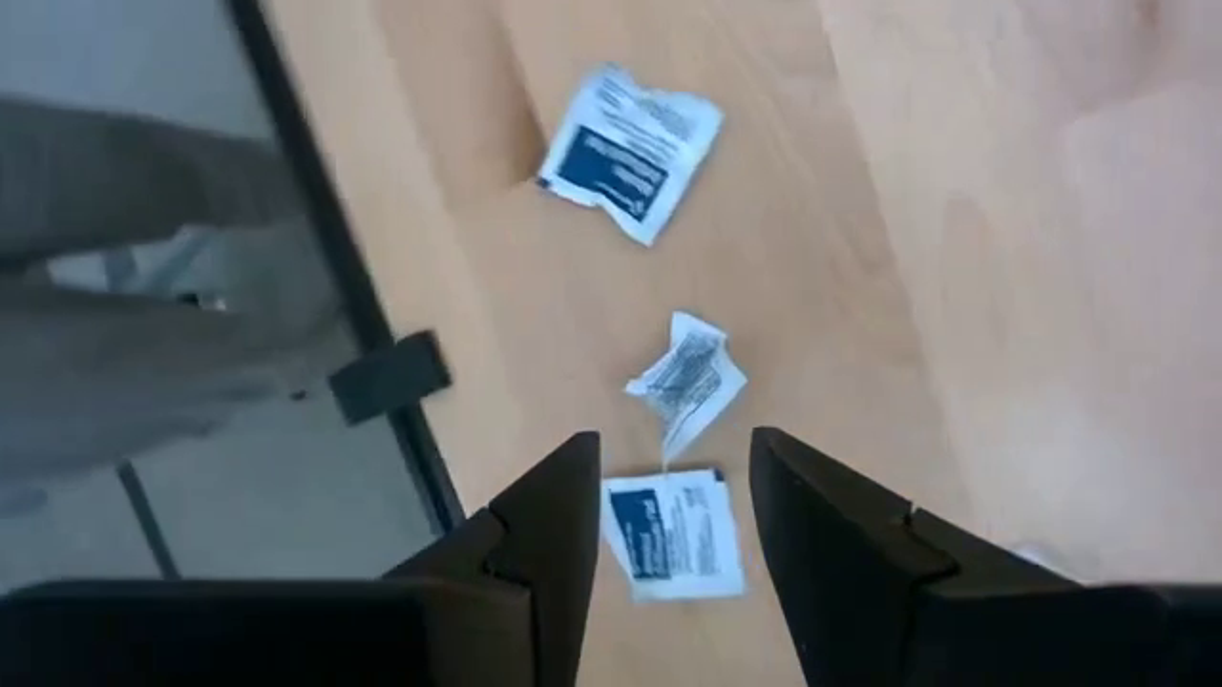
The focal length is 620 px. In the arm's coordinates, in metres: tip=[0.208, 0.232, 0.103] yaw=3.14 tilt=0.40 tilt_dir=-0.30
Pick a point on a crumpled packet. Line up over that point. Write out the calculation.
Crumpled packet: pixel (686, 376)
Going straight down, the gripper lands at: (763, 335)
Gap right in the picture ≈ -0.024 m
Gap up in the picture ≈ -0.015 m
Picture right, in the arm's axes = (cos(yaw), sin(yaw)) = (cos(3.14), sin(3.14)) = (-1.000, 0.002)
Picture up, in the arm's axes = (-sin(yaw), cos(yaw)) = (-0.002, -1.000)
Move = gap right × picture right + gap up × picture up = -0.024 × (-1.000, 0.002) + (-0.015) × (-0.002, -1.000) = (0.024, 0.015) m
New position = tip + move = (0.208, 0.232) + (0.024, 0.015) = (0.232, 0.247) m
Distance to move = √(0.024² + 0.015²) = 0.028 m
Lined up to begin with (within 0.02 m)? 0.028 ≥ 0.02, so no
